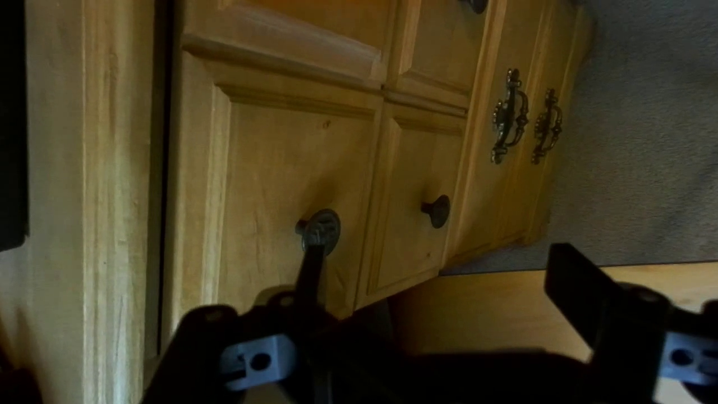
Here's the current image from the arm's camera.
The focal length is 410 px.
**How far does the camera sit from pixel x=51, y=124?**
The depth is 7.6 in.

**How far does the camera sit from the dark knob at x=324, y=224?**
The depth is 9.6 in.

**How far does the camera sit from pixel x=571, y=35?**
The depth is 23.9 in.

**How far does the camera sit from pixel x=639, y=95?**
The depth is 26.2 in.

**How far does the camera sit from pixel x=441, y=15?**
The depth is 13.0 in.

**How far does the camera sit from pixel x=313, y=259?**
The depth is 5.6 in.

